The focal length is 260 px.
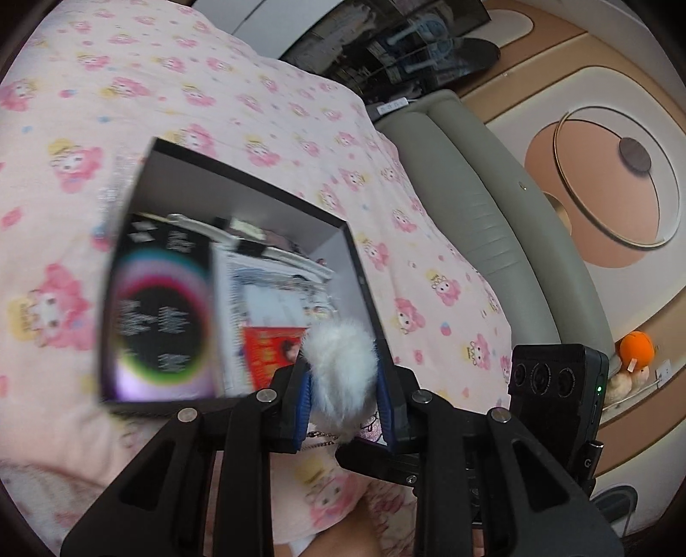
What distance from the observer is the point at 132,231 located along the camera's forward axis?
0.194 meters

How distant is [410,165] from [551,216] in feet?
2.142

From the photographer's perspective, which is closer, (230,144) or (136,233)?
(136,233)

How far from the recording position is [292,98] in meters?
0.737

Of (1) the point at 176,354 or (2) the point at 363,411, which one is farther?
(1) the point at 176,354

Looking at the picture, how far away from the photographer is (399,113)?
122.2 centimetres

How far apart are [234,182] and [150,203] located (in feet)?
0.356

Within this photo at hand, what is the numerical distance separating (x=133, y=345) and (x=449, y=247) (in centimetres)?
78.1

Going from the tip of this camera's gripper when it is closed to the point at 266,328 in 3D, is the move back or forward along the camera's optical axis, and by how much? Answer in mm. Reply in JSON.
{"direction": "forward", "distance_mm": 143}

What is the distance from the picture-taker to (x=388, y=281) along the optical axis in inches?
22.60

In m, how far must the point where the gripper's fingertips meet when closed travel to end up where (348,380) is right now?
0.037

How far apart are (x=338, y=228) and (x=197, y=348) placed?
0.871ft

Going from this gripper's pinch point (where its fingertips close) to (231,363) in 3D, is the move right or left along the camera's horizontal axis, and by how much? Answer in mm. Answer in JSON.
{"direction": "left", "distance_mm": 104}

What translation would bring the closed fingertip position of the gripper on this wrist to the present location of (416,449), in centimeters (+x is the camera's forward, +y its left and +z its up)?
(-6.6, -2.3, -1.6)

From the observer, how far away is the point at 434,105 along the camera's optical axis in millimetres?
1160

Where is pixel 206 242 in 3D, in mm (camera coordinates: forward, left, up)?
(263, 149, 41)

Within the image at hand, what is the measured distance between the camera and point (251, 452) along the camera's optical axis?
52mm

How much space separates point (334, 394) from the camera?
0.093 m

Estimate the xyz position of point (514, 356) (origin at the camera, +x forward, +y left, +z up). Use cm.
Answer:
(15.7, -12.7, -5.7)

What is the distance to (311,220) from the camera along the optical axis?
0.365 meters

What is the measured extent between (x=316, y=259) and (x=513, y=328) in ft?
2.269

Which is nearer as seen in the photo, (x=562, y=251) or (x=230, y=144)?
(x=230, y=144)

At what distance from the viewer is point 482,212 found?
34.88 inches

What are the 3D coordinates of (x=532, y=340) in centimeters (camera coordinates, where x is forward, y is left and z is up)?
(67.8, -62.2, -19.9)

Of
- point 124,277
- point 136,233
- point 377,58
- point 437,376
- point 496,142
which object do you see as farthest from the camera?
point 377,58

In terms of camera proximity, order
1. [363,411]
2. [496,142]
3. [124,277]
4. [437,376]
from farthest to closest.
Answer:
[496,142] → [437,376] → [124,277] → [363,411]

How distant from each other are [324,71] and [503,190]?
1.530 metres
